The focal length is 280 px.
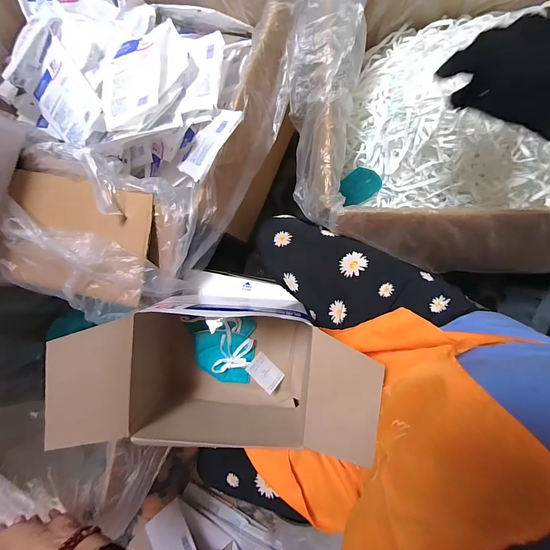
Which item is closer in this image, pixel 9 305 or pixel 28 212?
pixel 28 212

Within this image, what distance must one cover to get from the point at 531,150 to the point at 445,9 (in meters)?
0.32

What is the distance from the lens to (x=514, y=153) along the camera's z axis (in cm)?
46.0

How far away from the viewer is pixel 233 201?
53.9cm

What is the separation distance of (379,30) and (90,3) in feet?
1.90

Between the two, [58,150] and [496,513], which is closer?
[496,513]

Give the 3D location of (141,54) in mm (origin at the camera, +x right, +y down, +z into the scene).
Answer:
(-239, -394, 505)

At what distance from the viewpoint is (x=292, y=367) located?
56.6cm

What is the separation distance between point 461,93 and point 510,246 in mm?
289

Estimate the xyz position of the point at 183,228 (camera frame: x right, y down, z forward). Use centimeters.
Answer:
(-15.6, -7.9, 48.0)

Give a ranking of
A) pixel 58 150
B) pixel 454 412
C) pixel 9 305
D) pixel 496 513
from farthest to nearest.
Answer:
1. pixel 9 305
2. pixel 58 150
3. pixel 454 412
4. pixel 496 513

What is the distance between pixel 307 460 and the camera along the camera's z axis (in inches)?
18.48

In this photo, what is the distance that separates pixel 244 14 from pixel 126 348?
24.23 inches

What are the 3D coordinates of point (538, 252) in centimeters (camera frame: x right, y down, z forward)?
(46.7, -4.0, 50.1)

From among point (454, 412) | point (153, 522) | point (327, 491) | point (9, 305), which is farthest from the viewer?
point (153, 522)

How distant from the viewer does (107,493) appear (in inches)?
19.86

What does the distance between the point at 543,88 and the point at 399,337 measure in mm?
301

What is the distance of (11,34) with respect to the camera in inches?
22.79

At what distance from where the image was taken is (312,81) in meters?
0.47

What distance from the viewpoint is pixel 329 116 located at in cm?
46.5

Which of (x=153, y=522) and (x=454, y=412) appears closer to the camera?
(x=454, y=412)

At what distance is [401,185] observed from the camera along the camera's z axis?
55.8 centimetres

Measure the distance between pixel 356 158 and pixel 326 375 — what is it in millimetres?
427
